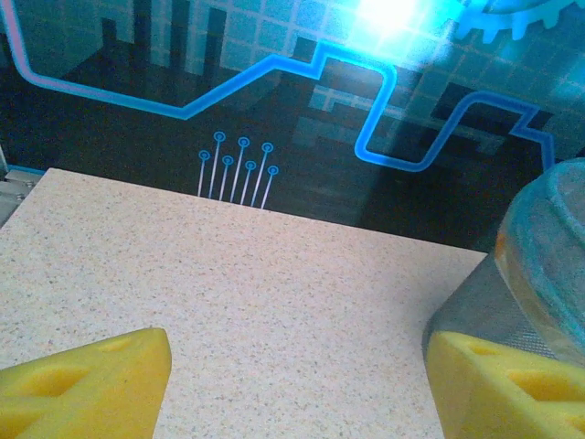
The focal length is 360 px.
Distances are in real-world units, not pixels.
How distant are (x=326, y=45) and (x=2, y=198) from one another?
0.51 meters

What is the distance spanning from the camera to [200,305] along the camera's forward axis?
46.8 centimetres

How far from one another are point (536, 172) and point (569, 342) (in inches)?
14.47

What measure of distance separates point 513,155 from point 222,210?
47.9 centimetres

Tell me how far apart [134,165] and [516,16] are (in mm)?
564

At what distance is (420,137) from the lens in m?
0.54

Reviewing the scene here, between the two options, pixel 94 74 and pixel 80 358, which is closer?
pixel 80 358

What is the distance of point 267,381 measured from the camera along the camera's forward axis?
1.391 ft

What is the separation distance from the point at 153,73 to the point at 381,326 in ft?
1.56

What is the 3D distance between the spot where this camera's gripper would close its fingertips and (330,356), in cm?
40.7

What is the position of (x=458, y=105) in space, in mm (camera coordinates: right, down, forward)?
(236, -161, 503)

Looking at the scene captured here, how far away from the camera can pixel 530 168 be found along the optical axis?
58.0cm

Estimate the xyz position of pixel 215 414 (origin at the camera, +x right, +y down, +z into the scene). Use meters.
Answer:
(-0.084, 0.213, 0.384)

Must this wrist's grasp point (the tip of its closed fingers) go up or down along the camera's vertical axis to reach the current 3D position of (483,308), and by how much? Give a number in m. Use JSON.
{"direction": "down", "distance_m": 0.069}

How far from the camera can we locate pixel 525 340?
0.35 meters

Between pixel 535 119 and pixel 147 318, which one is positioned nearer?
pixel 147 318

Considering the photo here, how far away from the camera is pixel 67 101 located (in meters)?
0.49

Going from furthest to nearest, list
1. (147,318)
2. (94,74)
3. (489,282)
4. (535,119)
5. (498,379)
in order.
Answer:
(535,119) → (94,74) → (147,318) → (489,282) → (498,379)

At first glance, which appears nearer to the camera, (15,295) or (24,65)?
(15,295)

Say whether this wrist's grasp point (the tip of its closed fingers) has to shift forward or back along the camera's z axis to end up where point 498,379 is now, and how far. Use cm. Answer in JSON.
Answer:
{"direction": "back", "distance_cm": 2.9}

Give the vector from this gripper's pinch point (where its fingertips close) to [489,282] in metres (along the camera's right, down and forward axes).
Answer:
(0.226, 0.038, 0.313)

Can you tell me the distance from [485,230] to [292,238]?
1.250 feet

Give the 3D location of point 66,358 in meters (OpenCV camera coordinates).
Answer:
(-0.046, 0.029, 0.072)

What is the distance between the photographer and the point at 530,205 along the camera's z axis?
36.1 cm

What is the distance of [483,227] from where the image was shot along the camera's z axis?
0.67m

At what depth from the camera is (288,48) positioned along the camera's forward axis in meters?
0.45

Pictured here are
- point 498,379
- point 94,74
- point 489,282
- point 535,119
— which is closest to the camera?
point 498,379
